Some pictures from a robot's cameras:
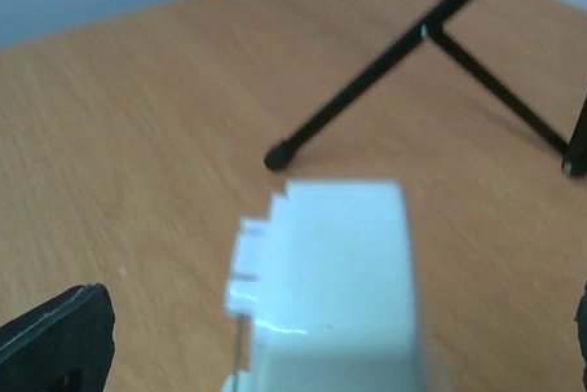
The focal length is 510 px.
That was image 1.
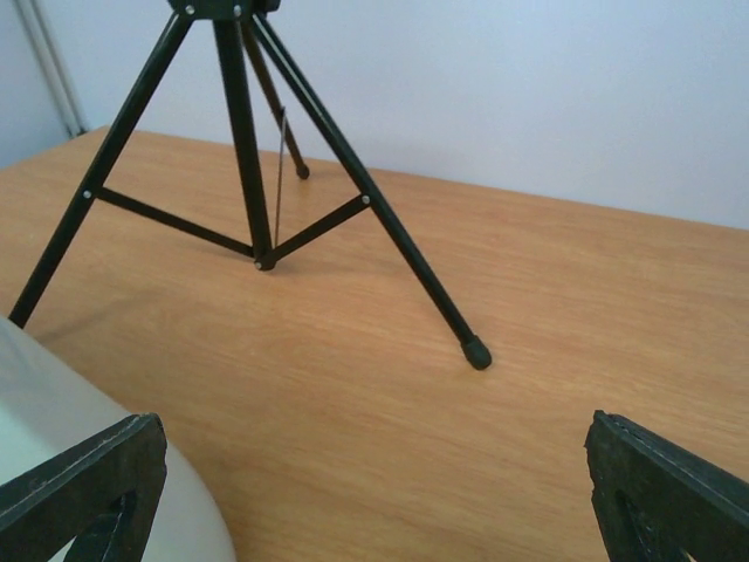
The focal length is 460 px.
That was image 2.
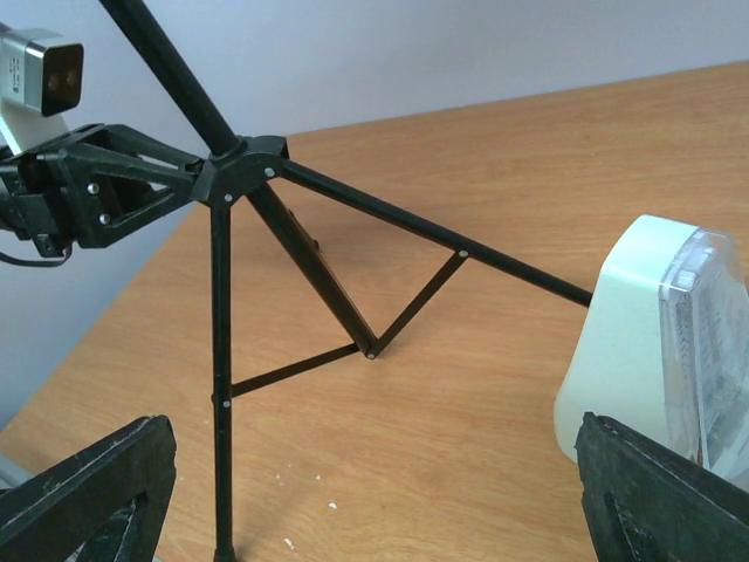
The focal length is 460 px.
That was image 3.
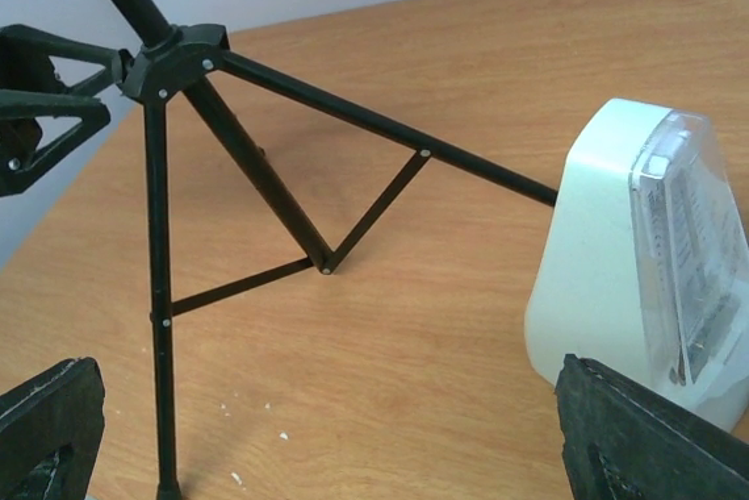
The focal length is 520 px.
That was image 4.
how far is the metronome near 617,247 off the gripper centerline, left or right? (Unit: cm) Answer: 11.5 to the right
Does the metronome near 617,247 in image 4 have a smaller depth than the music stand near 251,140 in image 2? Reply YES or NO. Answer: YES
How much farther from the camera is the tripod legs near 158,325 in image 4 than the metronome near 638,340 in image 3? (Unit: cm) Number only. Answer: 13.6
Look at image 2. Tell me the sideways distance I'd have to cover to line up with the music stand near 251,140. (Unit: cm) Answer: 9.9 to the left
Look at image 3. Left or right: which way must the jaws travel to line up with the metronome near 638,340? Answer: right
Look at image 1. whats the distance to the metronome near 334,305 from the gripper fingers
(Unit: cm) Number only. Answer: 1.4
